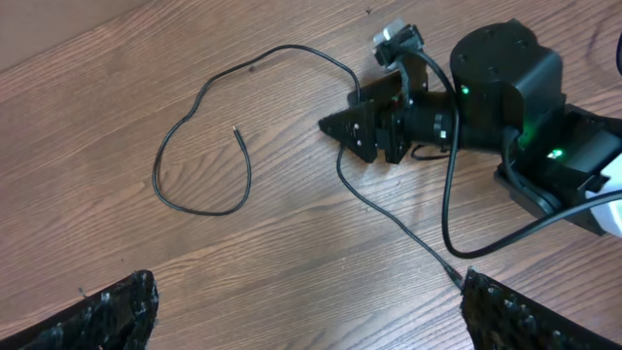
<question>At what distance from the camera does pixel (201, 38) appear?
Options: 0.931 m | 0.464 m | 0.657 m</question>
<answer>0.464 m</answer>
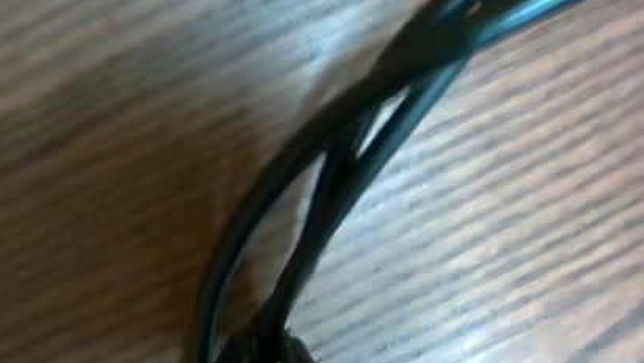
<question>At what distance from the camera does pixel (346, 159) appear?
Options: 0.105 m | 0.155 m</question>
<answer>0.105 m</answer>
